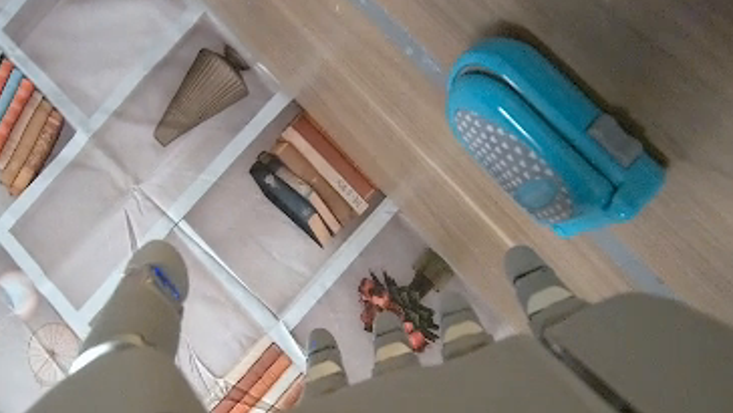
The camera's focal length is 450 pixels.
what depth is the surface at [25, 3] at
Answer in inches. I'd say 21 inches.
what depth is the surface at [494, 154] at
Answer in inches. I'd say 9 inches.
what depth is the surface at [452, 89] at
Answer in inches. I'd say 8 inches.
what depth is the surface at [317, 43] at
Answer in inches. I'd say 15 inches.
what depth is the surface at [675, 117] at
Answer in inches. I'd say 7 inches.
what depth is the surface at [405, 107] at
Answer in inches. I'd say 13 inches.
